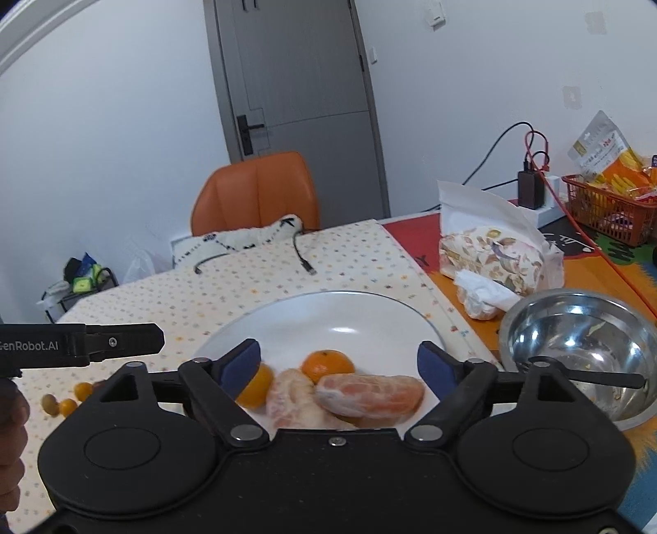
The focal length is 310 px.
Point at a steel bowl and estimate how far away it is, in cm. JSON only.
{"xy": [587, 330], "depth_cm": 18.6}
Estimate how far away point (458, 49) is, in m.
0.759
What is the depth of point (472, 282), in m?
0.280
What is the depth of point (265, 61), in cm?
139.3
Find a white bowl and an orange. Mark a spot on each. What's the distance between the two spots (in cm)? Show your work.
White bowl: at (377, 330), depth ≈ 26.7 cm
Orange: at (320, 364), depth ≈ 21.2 cm
Offset in the image plane ≈ 4.9 cm
Depth offset = 26.7 - 21.2 = 5.5 cm
Total distance = sqrt(offset in the image plane^2 + depth offset^2) = sqrt(4.9^2 + 5.5^2) = 7.4 cm
